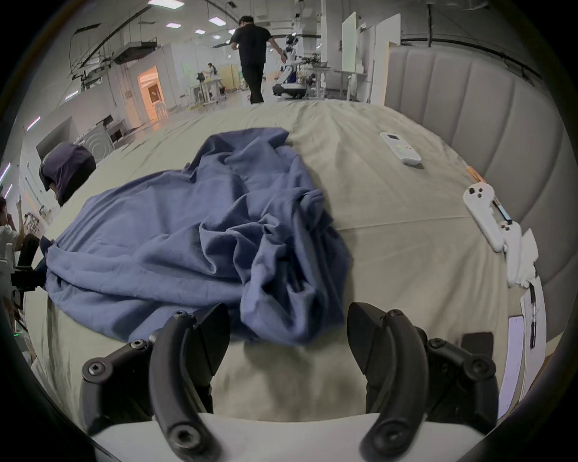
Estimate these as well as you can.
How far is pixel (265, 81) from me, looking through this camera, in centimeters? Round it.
It's 442 cm away.
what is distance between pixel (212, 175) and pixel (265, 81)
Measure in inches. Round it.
Straight line: 264 in.
